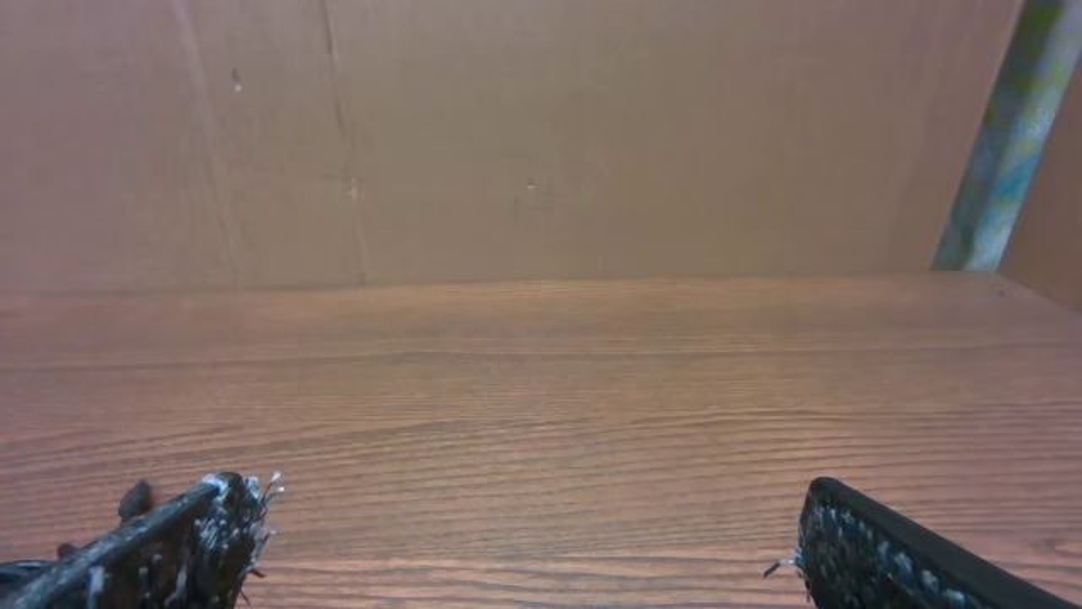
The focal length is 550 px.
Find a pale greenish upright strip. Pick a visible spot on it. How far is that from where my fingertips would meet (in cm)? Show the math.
Where the fingertips would meet: at (535, 503), depth ≈ 9.5 cm
Pale greenish upright strip: at (1020, 117), depth ≈ 57.7 cm
Forward = object depth - fingertip depth = 57.7 - 9.5 = 48.2 cm
Right of the fingertips ≈ 51.4 cm
Down from the fingertips ≈ -23.0 cm
Distance = √(forward² + right² + down²) = √(48.2² + 51.4² + (-23.0)²) = 74.1 cm
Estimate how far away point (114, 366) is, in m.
0.49
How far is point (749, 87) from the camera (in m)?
0.56
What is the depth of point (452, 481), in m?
0.35
